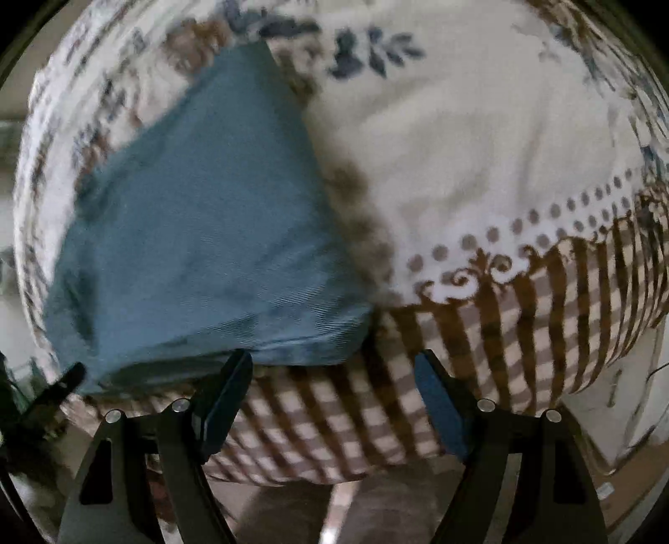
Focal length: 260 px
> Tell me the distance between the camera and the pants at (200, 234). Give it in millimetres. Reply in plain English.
It's 127 millimetres away.
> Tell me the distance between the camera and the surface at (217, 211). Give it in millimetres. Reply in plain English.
It's 123 millimetres away.
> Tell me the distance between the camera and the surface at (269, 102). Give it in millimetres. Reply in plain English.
It's 113 millimetres away.
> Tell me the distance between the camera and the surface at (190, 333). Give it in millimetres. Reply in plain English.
It's 136 millimetres away.
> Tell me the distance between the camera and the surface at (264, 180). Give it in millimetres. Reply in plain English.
It's 116 millimetres away.
